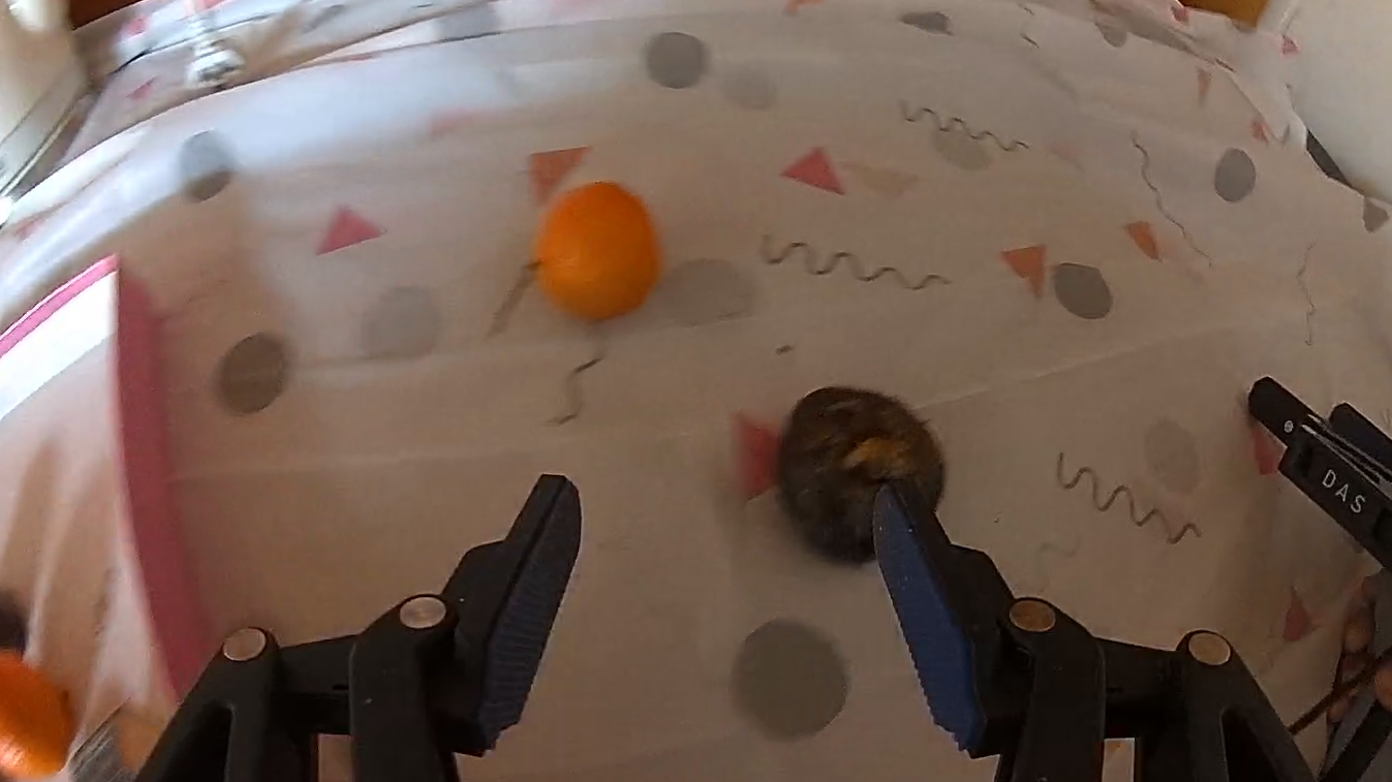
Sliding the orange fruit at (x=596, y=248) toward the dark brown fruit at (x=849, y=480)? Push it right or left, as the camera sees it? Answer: right
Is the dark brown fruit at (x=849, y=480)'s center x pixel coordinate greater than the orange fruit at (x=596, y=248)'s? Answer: yes
